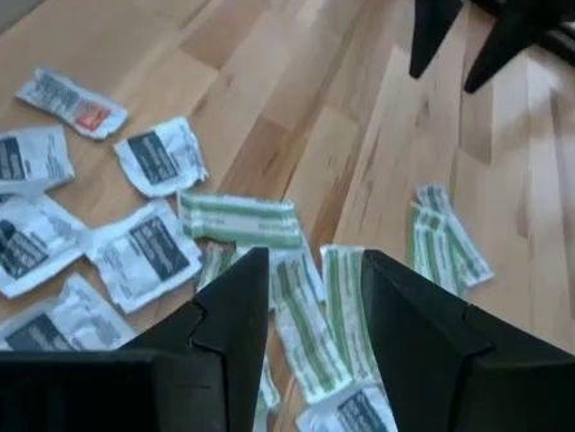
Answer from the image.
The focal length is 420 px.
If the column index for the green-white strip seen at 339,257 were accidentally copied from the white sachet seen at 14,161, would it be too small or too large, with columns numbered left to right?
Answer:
too small
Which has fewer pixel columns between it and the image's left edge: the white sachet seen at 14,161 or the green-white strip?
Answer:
the white sachet
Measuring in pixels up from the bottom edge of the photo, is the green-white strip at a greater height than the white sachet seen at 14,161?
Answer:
no
